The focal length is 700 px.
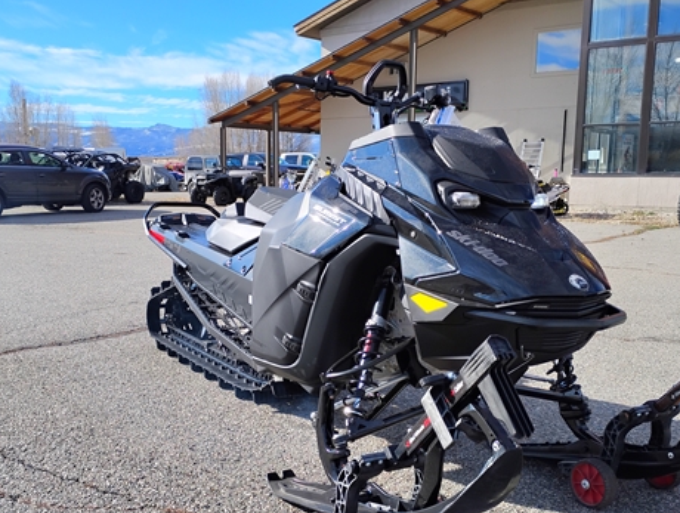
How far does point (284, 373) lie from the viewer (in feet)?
10.3

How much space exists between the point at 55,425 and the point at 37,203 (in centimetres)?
1480

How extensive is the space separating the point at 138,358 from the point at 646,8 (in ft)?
56.1

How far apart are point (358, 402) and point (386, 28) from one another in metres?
19.9

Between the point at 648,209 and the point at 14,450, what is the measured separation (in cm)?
1690

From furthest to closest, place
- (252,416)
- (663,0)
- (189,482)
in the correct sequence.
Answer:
(663,0)
(252,416)
(189,482)

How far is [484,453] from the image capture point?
3308 mm

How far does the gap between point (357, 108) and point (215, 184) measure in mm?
7363

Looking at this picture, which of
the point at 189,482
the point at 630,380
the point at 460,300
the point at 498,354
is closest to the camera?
the point at 498,354

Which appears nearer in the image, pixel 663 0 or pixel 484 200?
pixel 484 200

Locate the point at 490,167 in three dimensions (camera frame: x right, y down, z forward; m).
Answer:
(0.54, -0.32, 2.59)

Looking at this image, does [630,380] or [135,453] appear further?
[630,380]

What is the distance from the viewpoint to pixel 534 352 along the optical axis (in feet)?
7.72

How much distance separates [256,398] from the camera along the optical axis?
3859 millimetres

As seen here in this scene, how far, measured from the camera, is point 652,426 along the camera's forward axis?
288 centimetres

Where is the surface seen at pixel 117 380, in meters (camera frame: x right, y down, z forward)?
(-1.37, 0.76, 4.19)

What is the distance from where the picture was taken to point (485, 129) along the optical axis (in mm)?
3013

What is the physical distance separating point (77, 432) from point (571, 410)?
2.33m

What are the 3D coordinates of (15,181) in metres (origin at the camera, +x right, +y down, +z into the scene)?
(-7.61, -1.77, 16.12)

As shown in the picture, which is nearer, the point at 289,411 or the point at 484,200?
the point at 484,200

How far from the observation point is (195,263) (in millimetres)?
4393

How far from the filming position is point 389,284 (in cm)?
269

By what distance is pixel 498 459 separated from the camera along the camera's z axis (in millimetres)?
1866
